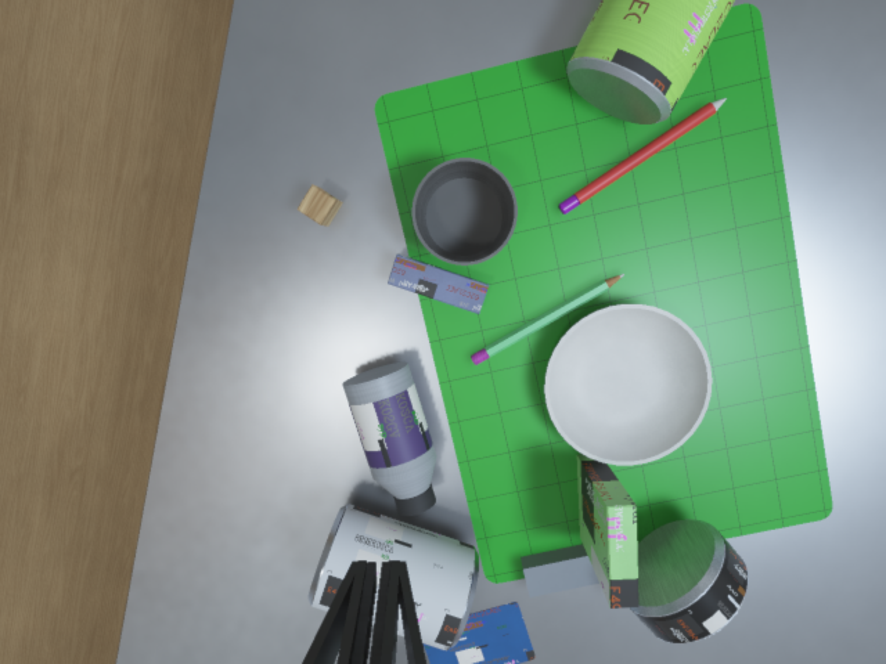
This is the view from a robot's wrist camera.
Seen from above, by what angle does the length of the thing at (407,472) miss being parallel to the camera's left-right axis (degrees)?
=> 73 deg.
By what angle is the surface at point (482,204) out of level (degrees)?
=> 0 deg.
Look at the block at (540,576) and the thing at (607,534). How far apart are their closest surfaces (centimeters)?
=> 0.5 centimetres.
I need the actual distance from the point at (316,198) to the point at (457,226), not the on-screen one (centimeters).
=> 10.3 centimetres.
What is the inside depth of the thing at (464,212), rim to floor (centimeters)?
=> 5.0 centimetres.
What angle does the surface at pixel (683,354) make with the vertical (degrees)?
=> 49 deg.
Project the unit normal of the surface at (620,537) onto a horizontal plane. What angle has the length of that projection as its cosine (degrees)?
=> 90 deg.
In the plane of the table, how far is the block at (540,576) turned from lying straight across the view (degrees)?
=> 14 deg.
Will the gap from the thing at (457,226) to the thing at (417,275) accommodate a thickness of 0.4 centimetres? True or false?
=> True.
